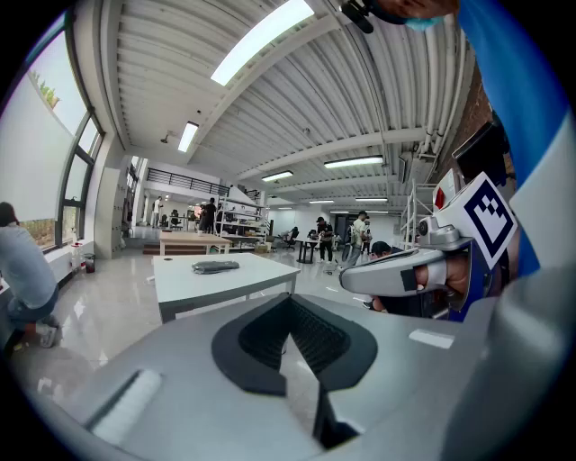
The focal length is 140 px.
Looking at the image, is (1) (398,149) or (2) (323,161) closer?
(1) (398,149)

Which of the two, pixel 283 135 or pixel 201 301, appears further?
pixel 283 135

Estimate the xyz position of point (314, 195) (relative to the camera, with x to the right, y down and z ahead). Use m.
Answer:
(1.203, -1.301, 5.560)

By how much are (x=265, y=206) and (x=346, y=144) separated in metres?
3.678

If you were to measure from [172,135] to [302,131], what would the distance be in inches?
118.01

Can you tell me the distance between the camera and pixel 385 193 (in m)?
4.561

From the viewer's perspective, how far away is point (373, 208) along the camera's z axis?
17.382 ft

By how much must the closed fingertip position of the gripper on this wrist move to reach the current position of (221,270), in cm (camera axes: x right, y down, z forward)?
(-36.4, 19.1, 58.2)

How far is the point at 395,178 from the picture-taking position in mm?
3118

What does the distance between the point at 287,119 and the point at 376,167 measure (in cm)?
262.5

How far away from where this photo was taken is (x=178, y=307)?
1.124ft

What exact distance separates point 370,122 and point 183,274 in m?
2.871

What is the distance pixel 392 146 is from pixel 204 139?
409.4 cm

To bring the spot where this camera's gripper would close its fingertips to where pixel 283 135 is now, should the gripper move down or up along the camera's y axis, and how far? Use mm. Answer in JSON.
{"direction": "up", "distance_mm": 1903}

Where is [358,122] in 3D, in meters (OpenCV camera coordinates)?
(1.188, -1.714, 1.730)

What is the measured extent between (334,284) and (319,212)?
125.65 inches

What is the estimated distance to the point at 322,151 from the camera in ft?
8.365

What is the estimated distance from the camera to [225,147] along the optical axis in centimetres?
298.6

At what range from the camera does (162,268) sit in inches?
21.07

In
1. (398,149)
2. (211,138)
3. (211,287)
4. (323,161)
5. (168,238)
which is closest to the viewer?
(211,287)

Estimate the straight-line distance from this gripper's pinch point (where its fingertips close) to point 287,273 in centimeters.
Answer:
76.7

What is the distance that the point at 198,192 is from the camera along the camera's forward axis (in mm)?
5008

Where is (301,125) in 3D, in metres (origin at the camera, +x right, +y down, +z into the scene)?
(0.287, -1.821, 2.099)

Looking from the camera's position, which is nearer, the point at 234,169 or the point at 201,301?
the point at 201,301

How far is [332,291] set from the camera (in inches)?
94.99

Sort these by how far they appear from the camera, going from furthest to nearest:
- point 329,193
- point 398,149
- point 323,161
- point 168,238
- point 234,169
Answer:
point 329,193, point 234,169, point 323,161, point 398,149, point 168,238

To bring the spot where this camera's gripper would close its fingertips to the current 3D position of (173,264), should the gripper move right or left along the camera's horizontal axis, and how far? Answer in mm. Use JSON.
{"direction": "left", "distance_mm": 659}
